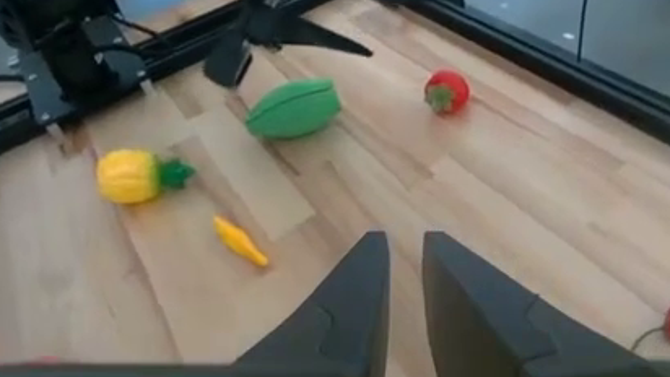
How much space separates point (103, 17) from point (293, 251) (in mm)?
466

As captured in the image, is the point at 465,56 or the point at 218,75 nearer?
the point at 218,75

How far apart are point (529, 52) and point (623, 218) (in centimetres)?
20.1

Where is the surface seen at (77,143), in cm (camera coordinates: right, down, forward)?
(-27.0, -4.8, 56.4)

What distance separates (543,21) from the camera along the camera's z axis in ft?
6.715

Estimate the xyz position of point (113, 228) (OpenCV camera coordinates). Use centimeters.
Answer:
(-19.0, 3.3, 46.4)

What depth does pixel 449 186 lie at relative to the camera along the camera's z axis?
1.374 feet

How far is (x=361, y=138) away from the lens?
480mm

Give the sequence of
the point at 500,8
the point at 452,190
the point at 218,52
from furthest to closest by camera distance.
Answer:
the point at 500,8 → the point at 452,190 → the point at 218,52

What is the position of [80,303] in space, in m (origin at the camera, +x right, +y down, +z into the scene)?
(-0.192, 0.086, 0.413)

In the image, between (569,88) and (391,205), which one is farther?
(569,88)

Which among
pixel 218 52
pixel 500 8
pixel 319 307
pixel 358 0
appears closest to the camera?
pixel 319 307

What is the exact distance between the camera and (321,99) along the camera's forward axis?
1.552 ft

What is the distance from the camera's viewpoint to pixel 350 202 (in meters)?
0.429

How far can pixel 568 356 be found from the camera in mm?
58

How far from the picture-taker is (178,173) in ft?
1.538

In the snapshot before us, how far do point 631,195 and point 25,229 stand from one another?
1.666ft

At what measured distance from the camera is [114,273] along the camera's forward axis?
42.6 cm

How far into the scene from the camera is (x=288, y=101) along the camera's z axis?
0.471 m

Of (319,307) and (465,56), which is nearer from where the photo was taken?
(319,307)

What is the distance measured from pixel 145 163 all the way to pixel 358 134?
18.8cm

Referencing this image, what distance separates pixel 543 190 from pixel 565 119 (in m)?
0.088

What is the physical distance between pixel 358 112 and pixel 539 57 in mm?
180
